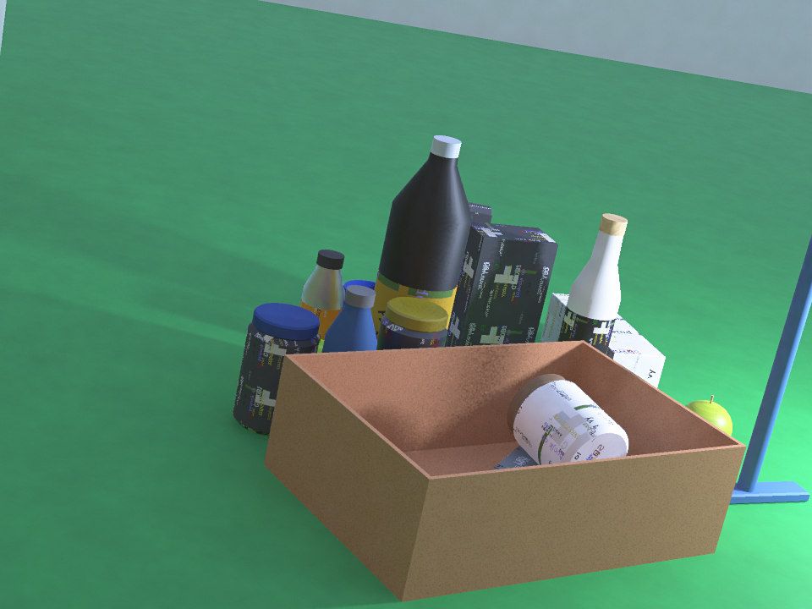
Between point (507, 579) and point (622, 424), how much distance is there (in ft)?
1.03

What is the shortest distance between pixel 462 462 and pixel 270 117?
1403 millimetres

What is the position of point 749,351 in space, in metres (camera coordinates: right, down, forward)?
(0.481, 0.066, 2.213)

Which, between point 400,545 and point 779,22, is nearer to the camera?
point 400,545

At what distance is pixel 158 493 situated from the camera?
57.95 inches

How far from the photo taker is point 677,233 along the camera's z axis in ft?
9.00

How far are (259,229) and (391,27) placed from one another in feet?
6.40

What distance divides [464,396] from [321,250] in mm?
245

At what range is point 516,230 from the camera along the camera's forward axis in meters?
1.91

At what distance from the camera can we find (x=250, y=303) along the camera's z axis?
1995mm

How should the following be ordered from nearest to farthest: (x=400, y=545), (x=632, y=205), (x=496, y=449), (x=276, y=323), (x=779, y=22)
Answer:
(x=400, y=545), (x=276, y=323), (x=496, y=449), (x=632, y=205), (x=779, y=22)

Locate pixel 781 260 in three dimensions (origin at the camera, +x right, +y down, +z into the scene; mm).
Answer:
(641, -74, 2706)

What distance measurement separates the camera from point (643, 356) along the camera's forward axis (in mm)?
1902

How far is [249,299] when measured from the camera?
2005mm

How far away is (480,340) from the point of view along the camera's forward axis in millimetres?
1910

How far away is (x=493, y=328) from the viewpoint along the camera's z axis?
190.9cm

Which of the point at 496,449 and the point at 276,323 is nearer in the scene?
the point at 276,323
